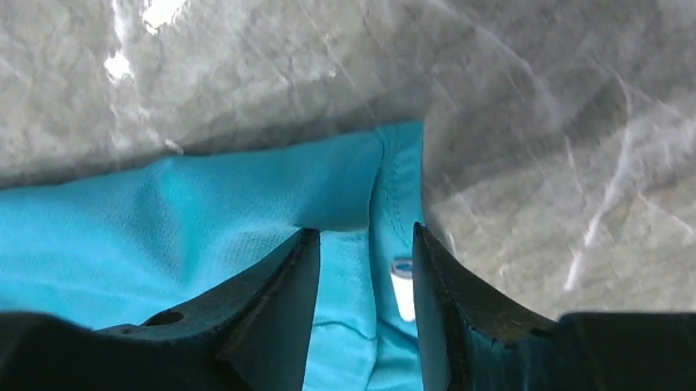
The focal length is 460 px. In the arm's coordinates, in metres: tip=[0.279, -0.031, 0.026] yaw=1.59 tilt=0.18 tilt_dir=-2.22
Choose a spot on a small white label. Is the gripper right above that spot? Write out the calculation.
Small white label: pixel (400, 269)
Spot straight below the gripper: (365, 232)
Offset right in the image ≈ 0.012 m
Offset up in the image ≈ -0.024 m
Image right, in the arm's axes = (cos(yaw), sin(yaw)) = (cos(1.59), sin(1.59)) = (-0.019, 1.000)
Image up, in the arm's axes = (-sin(yaw), cos(yaw)) = (-1.000, -0.019)
Move = offset right × image right + offset up × image up = 0.012 × (-0.019, 1.000) + (-0.024) × (-1.000, -0.019) = (0.024, 0.012) m
Goal = tip + move = (0.279, -0.031) + (0.024, 0.012) = (0.303, -0.019) m
Length of the move = √(0.024² + 0.012²) = 0.027 m
Lined up (within 0.02 m)? 0.027 ≥ 0.02, so no
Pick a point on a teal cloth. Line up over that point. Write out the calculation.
Teal cloth: pixel (107, 251)
Spot straight below the gripper: (365, 232)
Offset right in the image ≈ -0.089 m
Offset up in the image ≈ -0.009 m
Image right, in the arm's axes = (cos(yaw), sin(yaw)) = (cos(1.59), sin(1.59)) = (-0.019, 1.000)
Image up, in the arm's axes = (-sin(yaw), cos(yaw)) = (-1.000, -0.019)
Move = offset right × image right + offset up × image up = -0.089 × (-0.019, 1.000) + (-0.009) × (-1.000, -0.019) = (0.011, -0.089) m
Goal = tip + move = (0.279, -0.031) + (0.011, -0.089) = (0.290, -0.120) m
Length of the move = √(0.011² + (-0.089)²) = 0.090 m
Already lined up (within 0.02 m)? 0.090 ≥ 0.02, so no
